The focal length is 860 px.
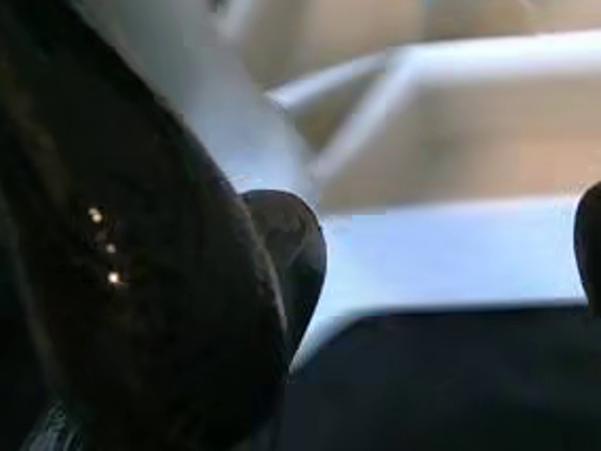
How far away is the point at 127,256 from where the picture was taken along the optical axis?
0.057 meters

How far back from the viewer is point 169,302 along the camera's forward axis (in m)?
0.058

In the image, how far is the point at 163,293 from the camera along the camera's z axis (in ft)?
0.191

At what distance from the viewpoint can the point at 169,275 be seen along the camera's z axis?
0.191 feet

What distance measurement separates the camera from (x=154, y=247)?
58mm

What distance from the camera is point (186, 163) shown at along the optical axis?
0.060 metres
